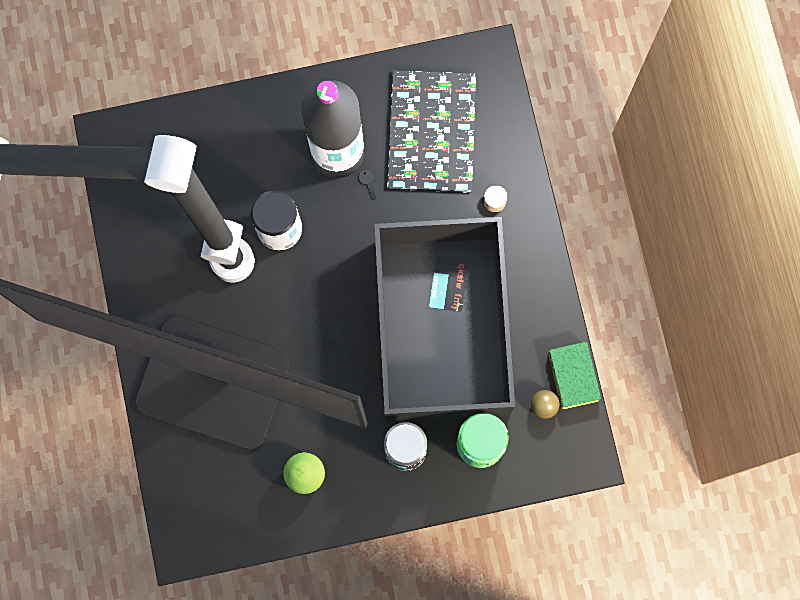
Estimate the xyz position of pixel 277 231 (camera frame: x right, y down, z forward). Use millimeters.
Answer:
(-193, -108, 2278)

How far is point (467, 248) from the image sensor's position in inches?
93.69

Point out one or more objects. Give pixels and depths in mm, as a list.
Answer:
- jar (482, 440): 2201 mm
- monitor (192, 390): 2331 mm

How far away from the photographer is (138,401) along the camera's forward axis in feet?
7.640

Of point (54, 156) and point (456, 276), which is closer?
point (54, 156)

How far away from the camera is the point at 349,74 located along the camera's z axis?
2442 mm

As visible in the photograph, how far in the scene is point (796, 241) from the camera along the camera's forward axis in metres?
2.136

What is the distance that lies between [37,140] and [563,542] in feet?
4.900

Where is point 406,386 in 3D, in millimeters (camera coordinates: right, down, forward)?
(11, 140, 2337)

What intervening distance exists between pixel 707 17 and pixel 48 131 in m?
1.628

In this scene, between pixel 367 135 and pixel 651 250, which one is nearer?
pixel 367 135

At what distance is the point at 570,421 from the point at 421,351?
26.5 centimetres

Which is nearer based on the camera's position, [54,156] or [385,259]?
[54,156]

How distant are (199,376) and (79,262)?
1024 millimetres

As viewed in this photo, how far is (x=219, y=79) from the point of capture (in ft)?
10.943

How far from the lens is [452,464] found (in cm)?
231.5

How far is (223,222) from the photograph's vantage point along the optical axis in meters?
2.125

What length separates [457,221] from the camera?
2.268 metres
